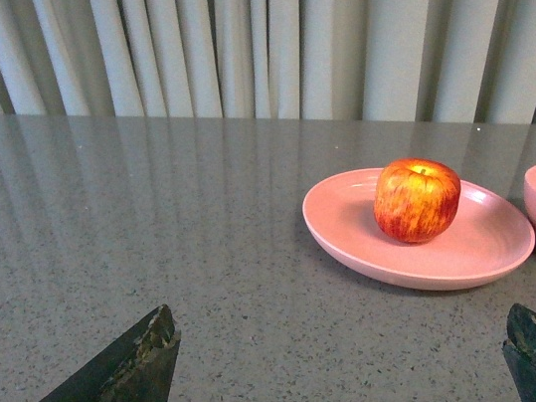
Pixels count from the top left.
what is distance of the plate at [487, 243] to the camera
Round it.
14 inches.

Depth reading at the apple? Round it.
12 inches.

Can you see if the apple is left of the fingertips? Reply YES or NO.
NO.

Which way is the plate, left or right of the gripper jaws?
Right.

